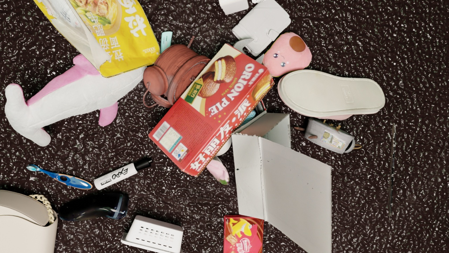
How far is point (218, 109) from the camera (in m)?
0.578
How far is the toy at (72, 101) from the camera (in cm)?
62.0
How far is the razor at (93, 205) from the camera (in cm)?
67.3
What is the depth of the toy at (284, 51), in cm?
70.2
